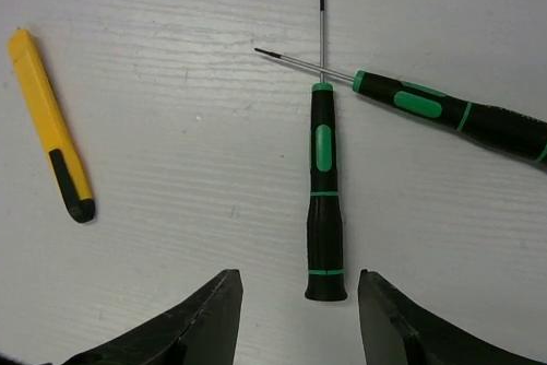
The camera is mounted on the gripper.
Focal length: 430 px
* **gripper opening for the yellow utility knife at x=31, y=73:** 1.4 centimeters
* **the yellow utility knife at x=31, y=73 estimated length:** 10.1 centimeters
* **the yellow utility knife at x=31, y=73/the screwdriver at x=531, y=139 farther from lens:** the yellow utility knife
